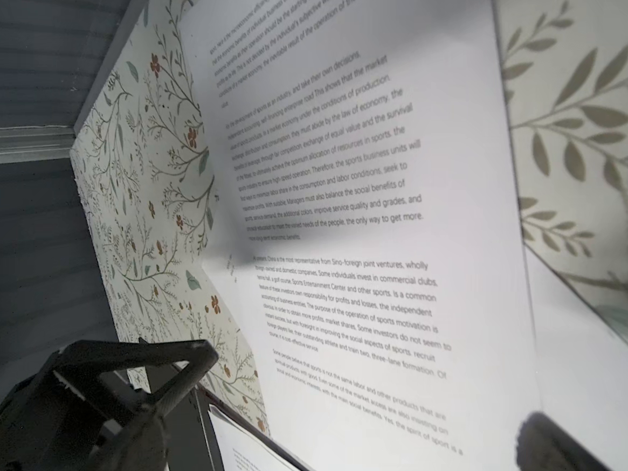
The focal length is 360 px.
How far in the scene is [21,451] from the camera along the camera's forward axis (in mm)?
174

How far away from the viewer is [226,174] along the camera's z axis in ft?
0.844

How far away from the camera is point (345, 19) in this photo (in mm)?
149

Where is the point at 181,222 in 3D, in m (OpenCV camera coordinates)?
(-0.119, -0.011, 0.343)

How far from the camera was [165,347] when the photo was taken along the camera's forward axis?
0.676 feet

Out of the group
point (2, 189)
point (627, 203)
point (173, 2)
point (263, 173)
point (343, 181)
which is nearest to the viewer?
point (627, 203)

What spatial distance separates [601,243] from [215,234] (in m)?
0.253

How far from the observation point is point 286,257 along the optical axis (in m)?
0.223

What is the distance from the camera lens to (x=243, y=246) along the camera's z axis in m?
0.261

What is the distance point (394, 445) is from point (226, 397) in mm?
215

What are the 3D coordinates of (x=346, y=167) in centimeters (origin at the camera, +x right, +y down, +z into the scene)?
(1.5, -2.9, 16.7)

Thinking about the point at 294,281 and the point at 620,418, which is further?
the point at 294,281

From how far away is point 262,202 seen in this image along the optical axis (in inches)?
9.05

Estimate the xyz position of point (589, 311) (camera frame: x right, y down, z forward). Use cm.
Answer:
(8.2, 2.1, 10.2)

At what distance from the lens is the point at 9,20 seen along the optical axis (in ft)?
1.242

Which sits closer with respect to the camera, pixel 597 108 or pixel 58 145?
pixel 597 108

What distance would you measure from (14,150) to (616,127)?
0.860m

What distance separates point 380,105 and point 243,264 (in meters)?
0.161

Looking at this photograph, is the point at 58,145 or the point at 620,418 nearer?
the point at 620,418

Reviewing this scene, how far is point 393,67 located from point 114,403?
22.0 centimetres

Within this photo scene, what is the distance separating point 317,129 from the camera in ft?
0.578

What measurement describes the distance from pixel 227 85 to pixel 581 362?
22.3 cm

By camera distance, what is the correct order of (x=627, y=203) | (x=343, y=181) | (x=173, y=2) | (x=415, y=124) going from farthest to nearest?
(x=173, y=2) > (x=343, y=181) > (x=415, y=124) > (x=627, y=203)
